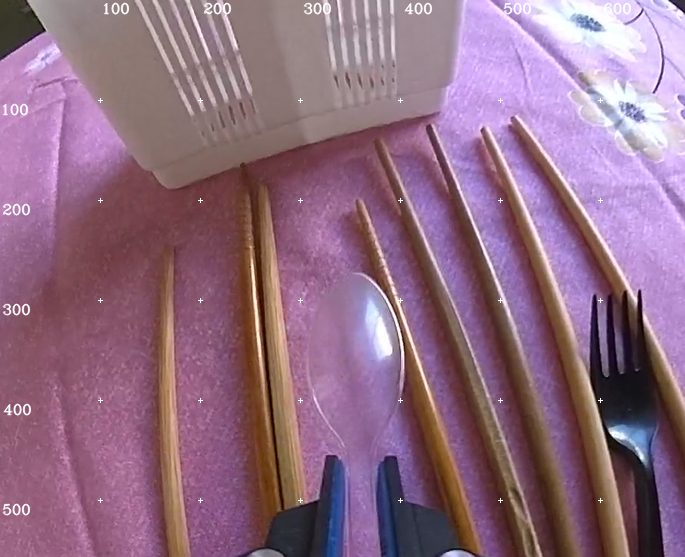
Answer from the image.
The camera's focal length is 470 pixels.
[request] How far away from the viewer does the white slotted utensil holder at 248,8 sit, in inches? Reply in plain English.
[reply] The distance between the lens and the white slotted utensil holder at 248,8 is 5.1 inches.
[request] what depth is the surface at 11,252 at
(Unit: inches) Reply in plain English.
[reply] Along the camera's viewing axis, the surface at 11,252 is 7.8 inches out.
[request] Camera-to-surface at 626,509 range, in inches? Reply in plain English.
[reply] Seen from the camera, the surface at 626,509 lies at a depth of 4.7 inches.
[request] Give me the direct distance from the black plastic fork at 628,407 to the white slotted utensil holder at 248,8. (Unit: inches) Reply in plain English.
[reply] The estimated distance from the white slotted utensil holder at 248,8 to the black plastic fork at 628,407 is 7.0 inches.
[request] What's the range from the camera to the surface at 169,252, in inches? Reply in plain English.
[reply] The photo places the surface at 169,252 at a depth of 7.1 inches.
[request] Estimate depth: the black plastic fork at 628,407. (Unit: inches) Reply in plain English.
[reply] The black plastic fork at 628,407 appears at a camera distance of 5.3 inches.
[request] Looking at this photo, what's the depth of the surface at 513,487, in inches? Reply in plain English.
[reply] The surface at 513,487 appears at a camera distance of 5.0 inches.
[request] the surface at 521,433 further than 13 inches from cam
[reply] no
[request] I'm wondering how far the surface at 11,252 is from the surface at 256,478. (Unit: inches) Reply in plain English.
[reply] The surface at 11,252 lies at a distance from the surface at 256,478 of about 6.8 inches.
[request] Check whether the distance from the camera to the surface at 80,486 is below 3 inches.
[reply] no
